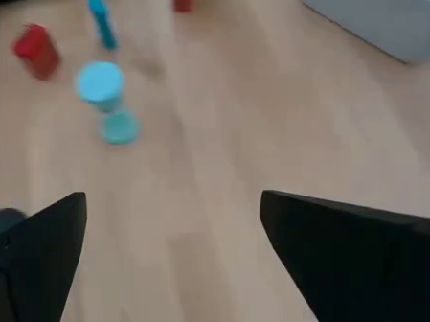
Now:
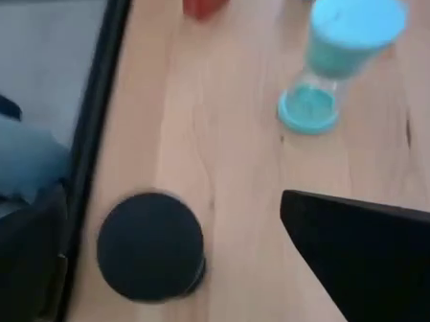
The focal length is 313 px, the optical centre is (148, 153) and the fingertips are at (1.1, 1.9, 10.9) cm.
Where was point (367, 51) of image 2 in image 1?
[110, 99]
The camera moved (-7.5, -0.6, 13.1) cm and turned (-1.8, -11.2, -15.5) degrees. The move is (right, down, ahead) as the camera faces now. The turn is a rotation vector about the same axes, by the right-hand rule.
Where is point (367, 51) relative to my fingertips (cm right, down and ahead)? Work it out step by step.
Same point in image 1: (110, 99)
Lens distortion: small
Without the rotation = (110, 99) rotated by (1.8, 11.2, 15.5) degrees = (188, 89)
Shift in x = 188 - 367 = -179 px
Pixels from centre = 188 - 148 = 40 px
Depth = (focal length * move right - pixels from centre * move ahead) / shift = (313 * (-7.5) - 40 * 13.1) / (-179) = (-2347.5 - 524) / (-179) = -2871.5 / (-179) = 16.0 cm
Right of the camera ≈ 11.4 cm
Down from the camera ≈ -5.3 cm
Offset = (right, down, depth) - fingertips = (11.4, -5.3, 16.0) - (1.1, 1.9, 10.9) = (10.3, -7.2, 5.1) cm
Would closing now pinch that exact spot? no
